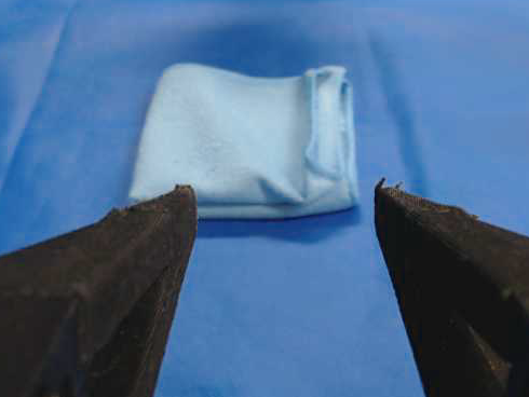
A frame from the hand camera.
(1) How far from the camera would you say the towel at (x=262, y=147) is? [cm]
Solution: Around 44.8 centimetres.
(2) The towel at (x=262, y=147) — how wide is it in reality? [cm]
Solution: Best guess: 14.5 centimetres.
